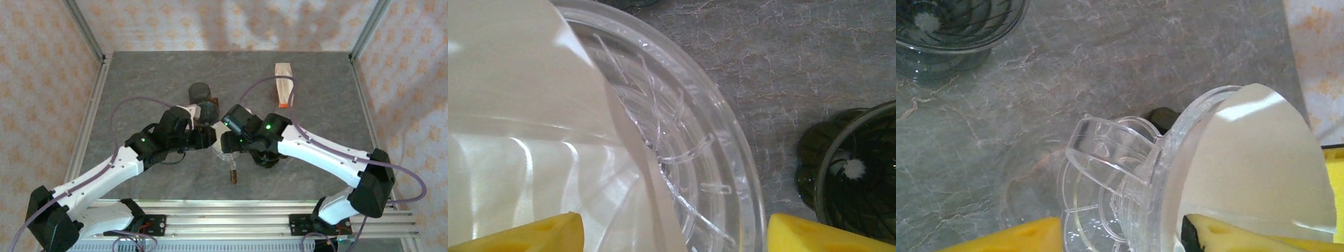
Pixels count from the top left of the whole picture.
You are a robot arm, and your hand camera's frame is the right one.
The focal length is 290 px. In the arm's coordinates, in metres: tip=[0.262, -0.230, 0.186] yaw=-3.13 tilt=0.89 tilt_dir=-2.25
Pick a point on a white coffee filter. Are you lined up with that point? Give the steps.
White coffee filter: pixel (1255, 167)
Going straight down, the gripper lands at: (989, 201)
Offset right in the image ~ 0.107 m
Offset up in the image ~ 0.022 m
Image right, in the arm's axes = (cos(yaw), sin(yaw)) = (cos(-3.13), sin(-3.13)) = (-1.000, -0.012)
Image up, in the arm's axes = (-sin(yaw), cos(yaw)) = (0.012, -1.000)
Move = offset right * image right + offset up * image up = 0.107 * (-1.000, -0.012) + 0.022 * (0.012, -1.000) = (-0.107, -0.023) m
Target = tip + move = (0.262, -0.230) + (-0.107, -0.023) = (0.155, -0.253) m
Length of the move = sqrt((-0.107)**2 + (-0.023)**2) = 0.109 m
Lined up (within 0.02 m)? 0.109 >= 0.02, so no
